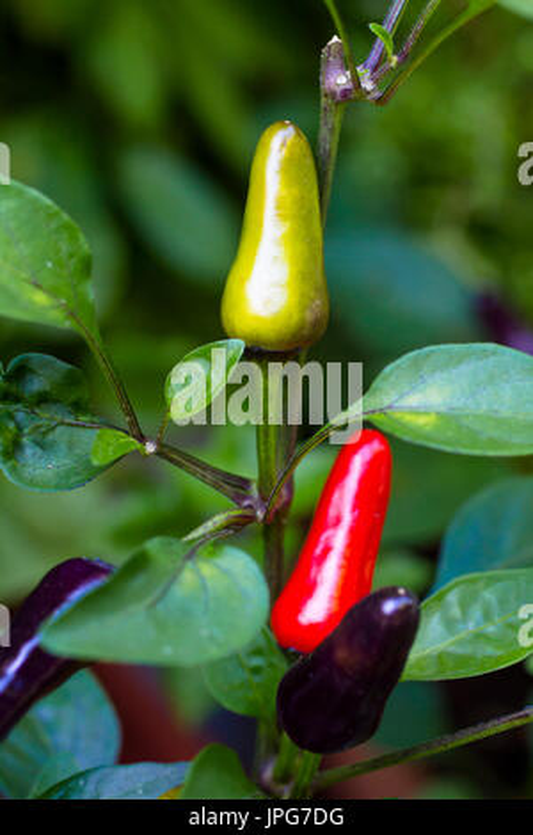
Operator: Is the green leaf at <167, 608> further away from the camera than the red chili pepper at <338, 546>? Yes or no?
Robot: No.
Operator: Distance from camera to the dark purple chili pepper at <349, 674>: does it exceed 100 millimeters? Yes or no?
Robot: Yes.
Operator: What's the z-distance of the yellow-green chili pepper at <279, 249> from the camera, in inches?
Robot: 8.1 inches.
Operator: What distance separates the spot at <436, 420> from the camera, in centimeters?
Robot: 20.5 centimeters.
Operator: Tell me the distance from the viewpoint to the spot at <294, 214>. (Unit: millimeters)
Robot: 205 millimeters.
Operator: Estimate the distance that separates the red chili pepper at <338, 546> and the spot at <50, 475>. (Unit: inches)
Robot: 1.8 inches.
